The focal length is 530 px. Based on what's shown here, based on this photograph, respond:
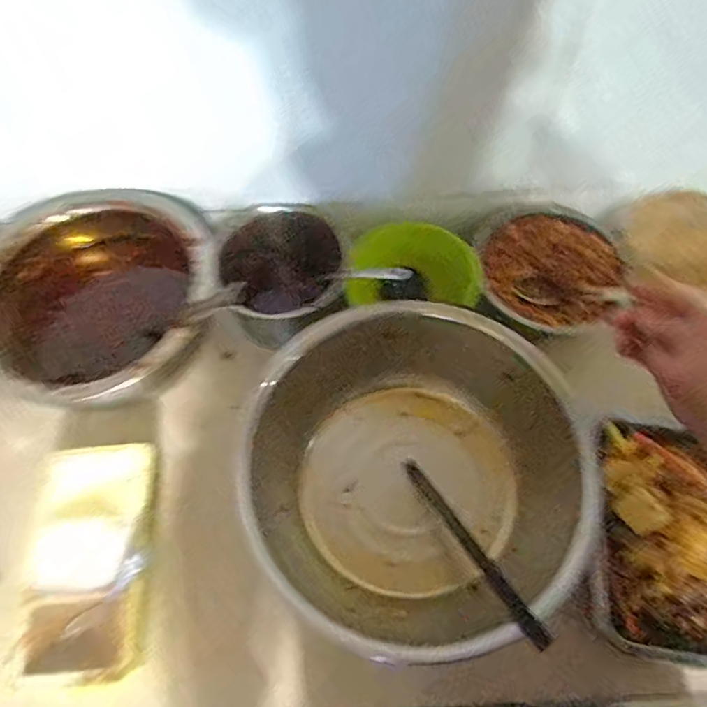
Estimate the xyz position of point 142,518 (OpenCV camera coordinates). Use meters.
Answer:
(-0.234, 0.183, 0.582)

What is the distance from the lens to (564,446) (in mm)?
598

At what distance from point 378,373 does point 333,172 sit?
0.404 metres

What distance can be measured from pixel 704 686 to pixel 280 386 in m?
0.559

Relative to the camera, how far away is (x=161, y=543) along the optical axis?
608mm

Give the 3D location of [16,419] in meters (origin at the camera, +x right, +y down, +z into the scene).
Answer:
(-0.492, 0.096, 0.767)

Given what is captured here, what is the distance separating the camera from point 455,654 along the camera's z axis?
17.95 inches

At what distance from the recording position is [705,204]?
75.9 centimetres

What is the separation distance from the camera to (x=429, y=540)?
0.616 meters

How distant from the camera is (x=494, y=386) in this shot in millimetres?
626

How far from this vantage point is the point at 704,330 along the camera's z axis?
1.509 feet

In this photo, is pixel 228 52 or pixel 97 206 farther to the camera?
pixel 228 52

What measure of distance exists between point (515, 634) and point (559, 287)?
455 millimetres

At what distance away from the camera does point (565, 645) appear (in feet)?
1.838

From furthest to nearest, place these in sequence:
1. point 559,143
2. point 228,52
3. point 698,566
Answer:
1. point 228,52
2. point 559,143
3. point 698,566

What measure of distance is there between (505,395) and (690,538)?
0.242m

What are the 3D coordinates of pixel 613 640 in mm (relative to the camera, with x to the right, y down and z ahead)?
(268, 296, 540)

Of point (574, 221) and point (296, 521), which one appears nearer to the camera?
point (296, 521)

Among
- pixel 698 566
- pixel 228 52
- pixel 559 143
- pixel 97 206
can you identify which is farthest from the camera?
pixel 228 52

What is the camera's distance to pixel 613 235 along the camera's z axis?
780mm

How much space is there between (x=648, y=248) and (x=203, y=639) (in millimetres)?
808

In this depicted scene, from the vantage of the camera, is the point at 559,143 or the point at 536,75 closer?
the point at 536,75
